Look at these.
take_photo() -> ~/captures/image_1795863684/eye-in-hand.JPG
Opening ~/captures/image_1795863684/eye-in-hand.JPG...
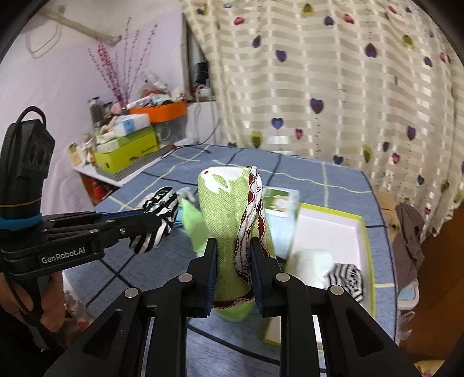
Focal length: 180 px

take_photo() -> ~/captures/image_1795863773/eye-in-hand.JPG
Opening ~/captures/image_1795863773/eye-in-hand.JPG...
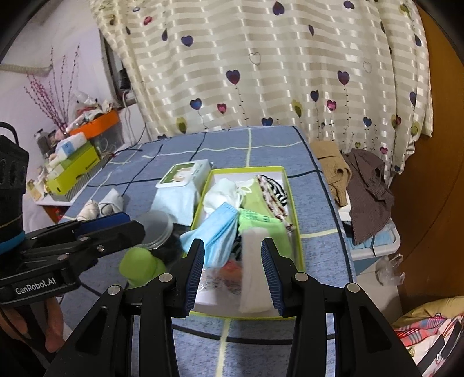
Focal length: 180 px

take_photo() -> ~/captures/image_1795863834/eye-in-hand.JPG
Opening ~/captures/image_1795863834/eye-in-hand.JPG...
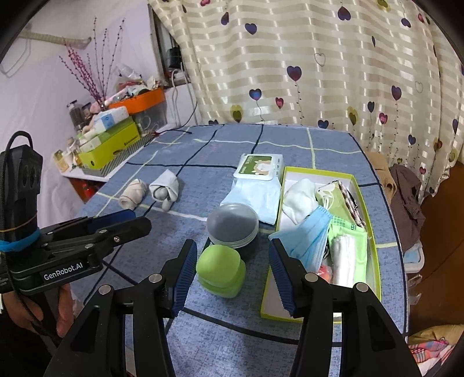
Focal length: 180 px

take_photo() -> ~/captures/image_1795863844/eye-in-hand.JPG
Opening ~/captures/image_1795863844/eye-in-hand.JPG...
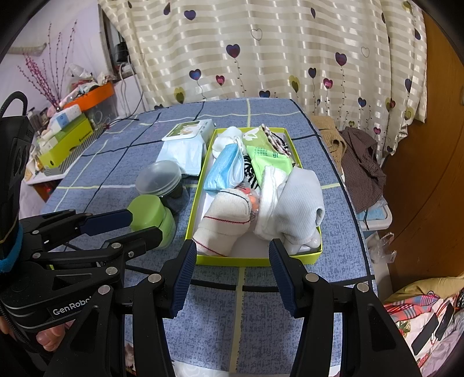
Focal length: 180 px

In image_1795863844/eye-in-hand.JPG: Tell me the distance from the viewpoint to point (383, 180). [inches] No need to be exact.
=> 24
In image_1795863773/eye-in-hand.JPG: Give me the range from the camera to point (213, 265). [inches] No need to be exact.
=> 8
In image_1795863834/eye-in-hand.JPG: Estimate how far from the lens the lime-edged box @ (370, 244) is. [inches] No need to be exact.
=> 8
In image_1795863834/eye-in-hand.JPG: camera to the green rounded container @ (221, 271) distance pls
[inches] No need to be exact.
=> 7
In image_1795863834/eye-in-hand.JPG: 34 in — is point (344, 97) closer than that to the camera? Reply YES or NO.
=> YES
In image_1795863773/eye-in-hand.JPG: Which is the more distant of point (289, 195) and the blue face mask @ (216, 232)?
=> point (289, 195)
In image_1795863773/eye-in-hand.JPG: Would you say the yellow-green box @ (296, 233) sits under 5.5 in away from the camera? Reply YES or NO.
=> NO
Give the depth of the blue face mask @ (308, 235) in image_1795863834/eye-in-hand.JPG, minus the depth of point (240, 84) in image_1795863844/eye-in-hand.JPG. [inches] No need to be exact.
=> -18
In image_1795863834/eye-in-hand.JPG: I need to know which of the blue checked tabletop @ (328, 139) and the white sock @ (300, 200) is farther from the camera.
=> blue checked tabletop
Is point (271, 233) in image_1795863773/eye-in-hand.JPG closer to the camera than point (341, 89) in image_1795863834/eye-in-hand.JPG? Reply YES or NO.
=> YES
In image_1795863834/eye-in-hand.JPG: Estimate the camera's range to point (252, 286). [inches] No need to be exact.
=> 9
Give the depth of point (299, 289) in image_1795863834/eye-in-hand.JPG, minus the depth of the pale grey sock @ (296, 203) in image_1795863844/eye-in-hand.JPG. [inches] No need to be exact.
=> -4
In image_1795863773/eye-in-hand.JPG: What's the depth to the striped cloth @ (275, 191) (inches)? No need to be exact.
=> 12
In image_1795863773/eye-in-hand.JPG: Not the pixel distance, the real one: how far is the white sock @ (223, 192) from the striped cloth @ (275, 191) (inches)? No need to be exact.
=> 3
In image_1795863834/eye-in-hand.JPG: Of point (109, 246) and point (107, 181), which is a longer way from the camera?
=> point (107, 181)
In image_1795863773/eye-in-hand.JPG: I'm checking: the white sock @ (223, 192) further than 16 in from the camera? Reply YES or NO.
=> NO
